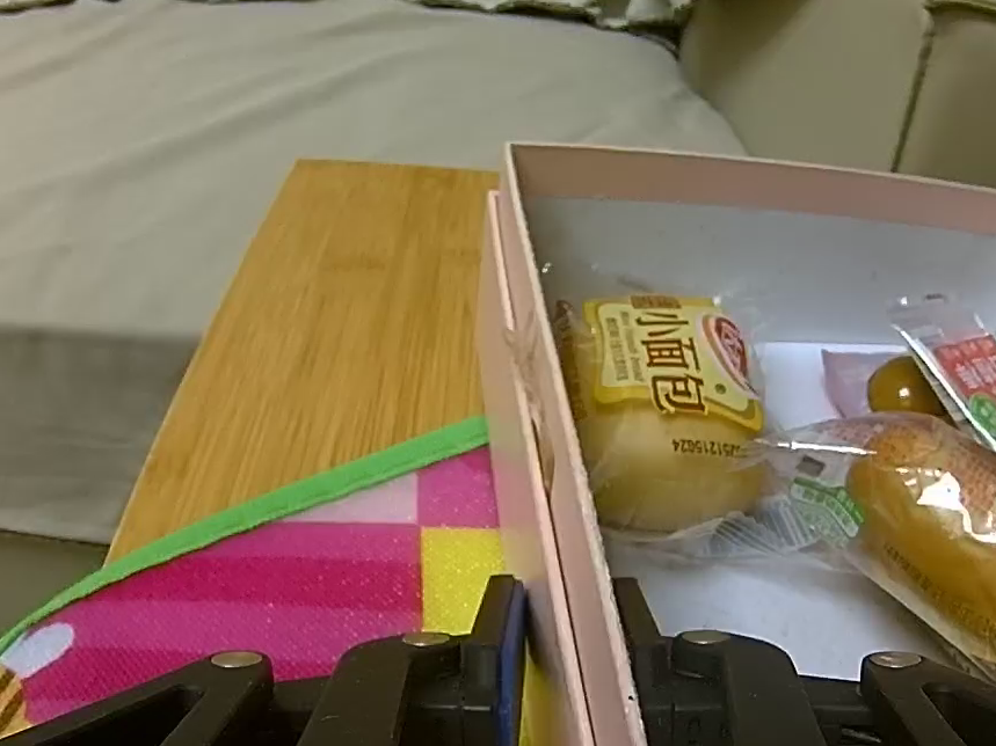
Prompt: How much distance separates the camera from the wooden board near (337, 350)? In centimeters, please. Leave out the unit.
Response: 27.2

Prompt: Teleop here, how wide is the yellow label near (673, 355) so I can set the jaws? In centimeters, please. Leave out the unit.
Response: 3.8

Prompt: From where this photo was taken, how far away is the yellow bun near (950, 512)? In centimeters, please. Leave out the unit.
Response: 16.0

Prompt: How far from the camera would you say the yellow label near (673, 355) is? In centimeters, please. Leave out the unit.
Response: 20.6

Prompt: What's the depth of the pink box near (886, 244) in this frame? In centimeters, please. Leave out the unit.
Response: 25.3

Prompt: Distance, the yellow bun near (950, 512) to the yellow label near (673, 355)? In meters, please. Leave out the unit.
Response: 0.076

